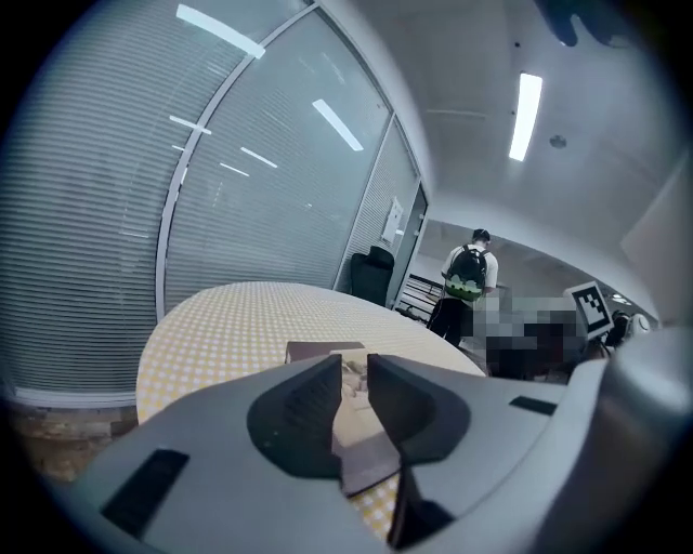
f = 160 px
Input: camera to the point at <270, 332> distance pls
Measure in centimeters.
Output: ~37.0 centimeters.
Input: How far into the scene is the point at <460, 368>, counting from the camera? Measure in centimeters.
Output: ~45.0 centimeters.
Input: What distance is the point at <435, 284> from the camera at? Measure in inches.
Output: ~114.0 inches.
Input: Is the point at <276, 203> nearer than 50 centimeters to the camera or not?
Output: Nope.
